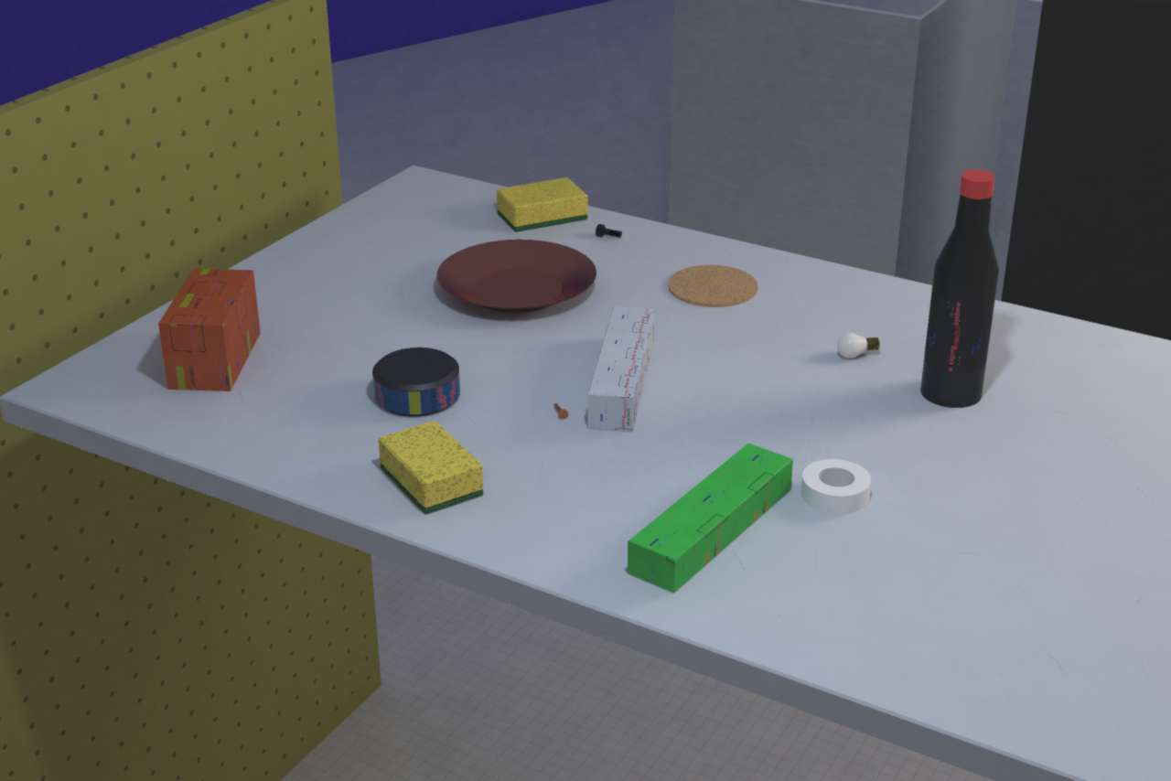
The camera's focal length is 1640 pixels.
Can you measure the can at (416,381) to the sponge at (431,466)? Roughly 0.15 meters
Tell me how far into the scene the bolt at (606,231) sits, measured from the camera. Roughly 1.95 meters
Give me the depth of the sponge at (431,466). Roughly 1.45 meters
